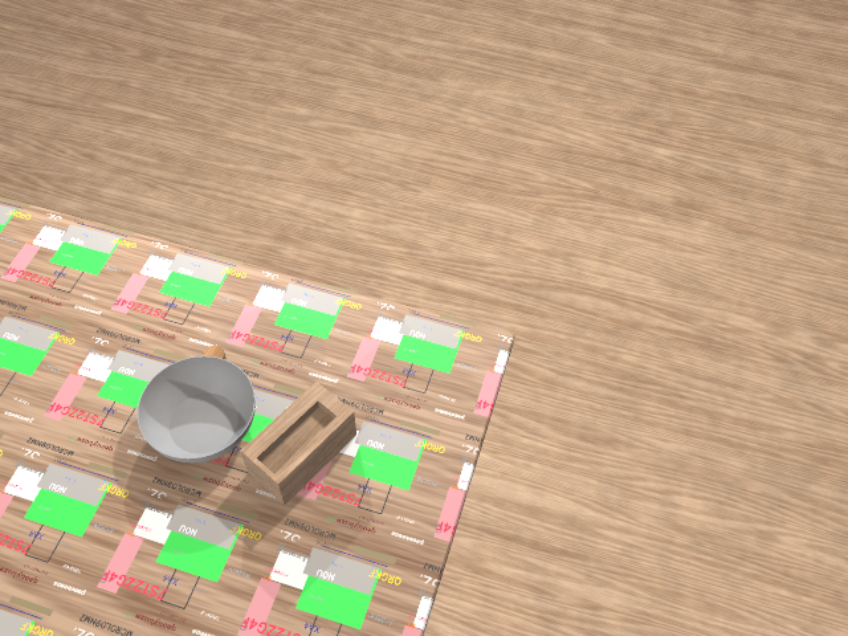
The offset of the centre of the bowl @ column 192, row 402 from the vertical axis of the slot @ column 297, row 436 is 135 millimeters.
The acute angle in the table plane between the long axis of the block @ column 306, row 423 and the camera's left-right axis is 49°.
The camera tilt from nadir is 34°.
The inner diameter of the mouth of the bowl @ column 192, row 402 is 139 millimeters.
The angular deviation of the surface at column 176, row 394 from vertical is 46°.
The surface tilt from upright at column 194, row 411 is 90°.
